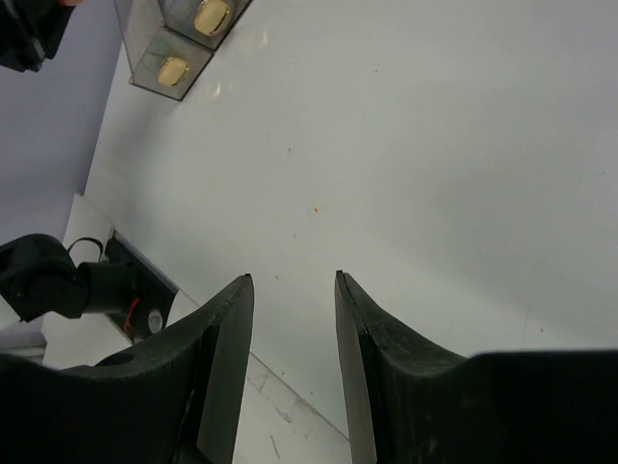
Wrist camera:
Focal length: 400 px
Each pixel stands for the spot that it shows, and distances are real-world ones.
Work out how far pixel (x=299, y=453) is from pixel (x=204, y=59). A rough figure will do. about 411 millimetres
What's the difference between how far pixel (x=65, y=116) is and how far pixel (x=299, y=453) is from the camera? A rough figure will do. about 337 millimetres
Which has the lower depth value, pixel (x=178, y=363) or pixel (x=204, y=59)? pixel (x=178, y=363)
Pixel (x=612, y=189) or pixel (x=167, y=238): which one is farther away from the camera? pixel (x=167, y=238)
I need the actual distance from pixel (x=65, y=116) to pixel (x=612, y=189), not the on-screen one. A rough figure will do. about 726 millimetres
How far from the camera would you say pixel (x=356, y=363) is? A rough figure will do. about 86 millimetres
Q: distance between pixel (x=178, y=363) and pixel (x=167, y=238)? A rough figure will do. about 430 millimetres
